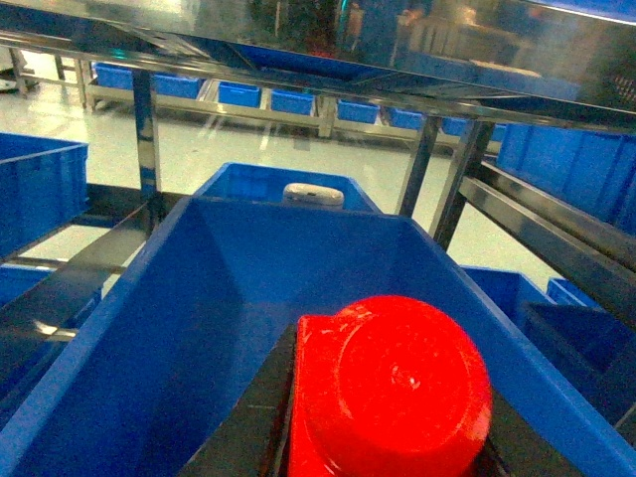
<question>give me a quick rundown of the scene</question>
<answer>The camera looks over a large blue bin, with a glossy red object and dark gripper-like parts close up at the bottom of the frame. Shiny metal rails and posts surround the bin. More blue bins are visible at the sides and in the background over a pale floor.</answer>
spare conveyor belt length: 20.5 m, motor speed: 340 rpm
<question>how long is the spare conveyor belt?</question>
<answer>The spare conveyor belt is 20.5 m long.</answer>
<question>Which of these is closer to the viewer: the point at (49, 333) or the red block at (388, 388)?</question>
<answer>red block at (388, 388)</answer>
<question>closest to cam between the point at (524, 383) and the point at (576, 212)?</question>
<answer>point at (524, 383)</answer>
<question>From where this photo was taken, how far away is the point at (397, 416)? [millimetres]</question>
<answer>61</answer>
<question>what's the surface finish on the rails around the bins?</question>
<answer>Shiny, reflective metal</answer>
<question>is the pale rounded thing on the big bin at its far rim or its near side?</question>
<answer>It's at the far rim of the bin.</answer>
